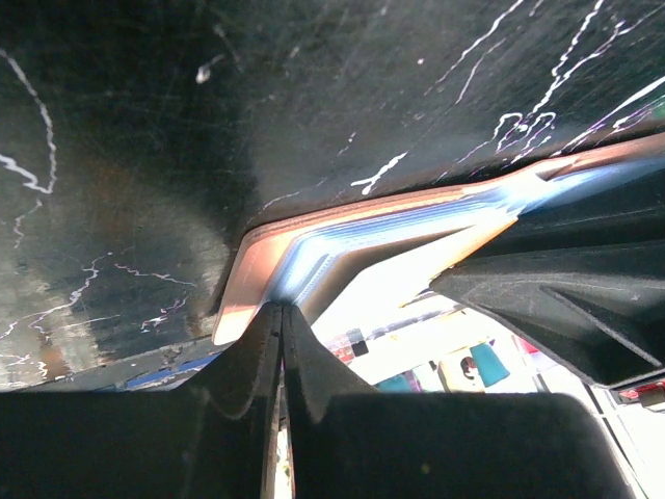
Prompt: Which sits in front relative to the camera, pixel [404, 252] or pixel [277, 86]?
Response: pixel [277, 86]

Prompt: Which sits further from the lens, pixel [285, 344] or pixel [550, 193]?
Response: pixel [550, 193]

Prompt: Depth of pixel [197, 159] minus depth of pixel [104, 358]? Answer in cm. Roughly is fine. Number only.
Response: -10

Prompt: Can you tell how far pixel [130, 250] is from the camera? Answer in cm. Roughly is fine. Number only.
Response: 8

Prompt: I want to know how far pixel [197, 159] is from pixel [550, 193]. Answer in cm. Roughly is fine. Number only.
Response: 12

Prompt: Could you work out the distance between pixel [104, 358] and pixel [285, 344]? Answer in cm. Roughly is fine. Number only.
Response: 10

